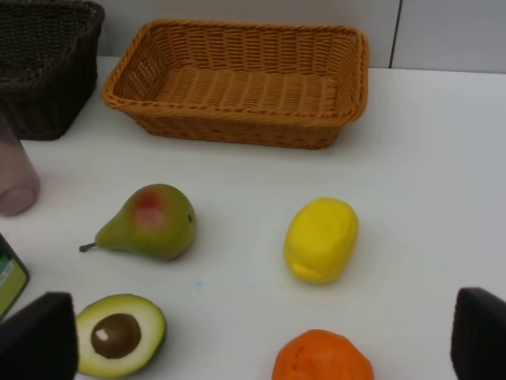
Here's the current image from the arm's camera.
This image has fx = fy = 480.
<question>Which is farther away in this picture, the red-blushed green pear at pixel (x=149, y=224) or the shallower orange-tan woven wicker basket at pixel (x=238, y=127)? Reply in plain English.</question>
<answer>Seen from the camera, of the red-blushed green pear at pixel (x=149, y=224) and the shallower orange-tan woven wicker basket at pixel (x=238, y=127) the further one is the shallower orange-tan woven wicker basket.</answer>
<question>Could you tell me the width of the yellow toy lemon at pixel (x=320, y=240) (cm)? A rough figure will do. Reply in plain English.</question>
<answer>The estimated width of the yellow toy lemon at pixel (x=320, y=240) is 6 centimetres.</answer>
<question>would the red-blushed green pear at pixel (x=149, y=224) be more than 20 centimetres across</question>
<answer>Nope</answer>
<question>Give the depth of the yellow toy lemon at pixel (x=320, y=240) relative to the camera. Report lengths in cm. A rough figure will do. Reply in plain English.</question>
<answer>Looking through the camera, the yellow toy lemon at pixel (x=320, y=240) is about 40 centimetres away.</answer>
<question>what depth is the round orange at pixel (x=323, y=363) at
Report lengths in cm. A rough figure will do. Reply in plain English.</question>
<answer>The camera is separated from the round orange at pixel (x=323, y=363) by 34 centimetres.</answer>
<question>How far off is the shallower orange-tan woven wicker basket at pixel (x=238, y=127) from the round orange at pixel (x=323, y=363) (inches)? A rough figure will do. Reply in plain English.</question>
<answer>The round orange at pixel (x=323, y=363) and the shallower orange-tan woven wicker basket at pixel (x=238, y=127) are 11 inches apart.</answer>
